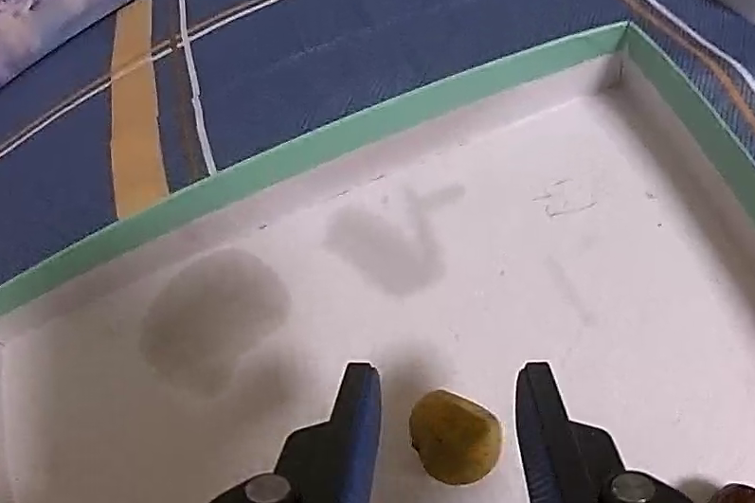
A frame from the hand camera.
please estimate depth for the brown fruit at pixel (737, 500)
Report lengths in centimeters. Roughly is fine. 13
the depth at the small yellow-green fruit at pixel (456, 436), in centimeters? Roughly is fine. 14
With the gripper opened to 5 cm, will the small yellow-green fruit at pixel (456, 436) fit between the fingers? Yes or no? yes
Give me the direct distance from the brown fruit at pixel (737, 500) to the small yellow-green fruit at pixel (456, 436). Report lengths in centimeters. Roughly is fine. 8
